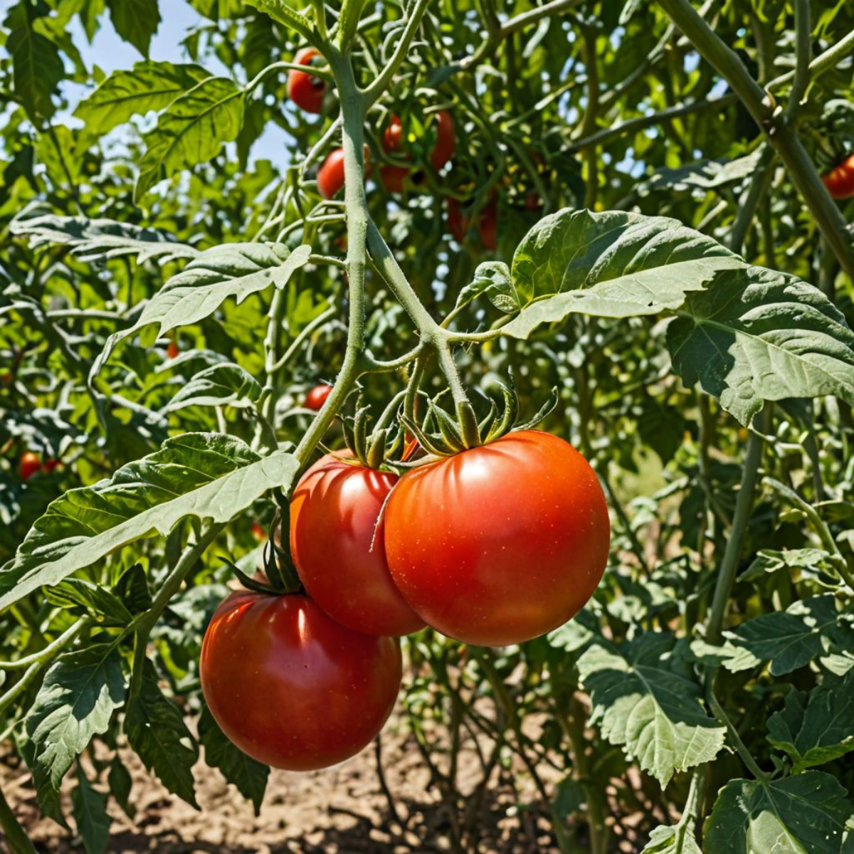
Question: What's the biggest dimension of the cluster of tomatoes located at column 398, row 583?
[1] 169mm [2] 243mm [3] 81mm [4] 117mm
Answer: 1

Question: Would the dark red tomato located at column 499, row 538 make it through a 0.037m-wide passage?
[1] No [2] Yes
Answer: 1

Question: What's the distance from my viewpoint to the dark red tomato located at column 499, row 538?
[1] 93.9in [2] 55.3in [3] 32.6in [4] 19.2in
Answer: 4

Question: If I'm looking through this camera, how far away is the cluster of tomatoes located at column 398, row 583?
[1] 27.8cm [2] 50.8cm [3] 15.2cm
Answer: 2

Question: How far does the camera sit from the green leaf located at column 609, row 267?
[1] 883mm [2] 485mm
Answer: 2

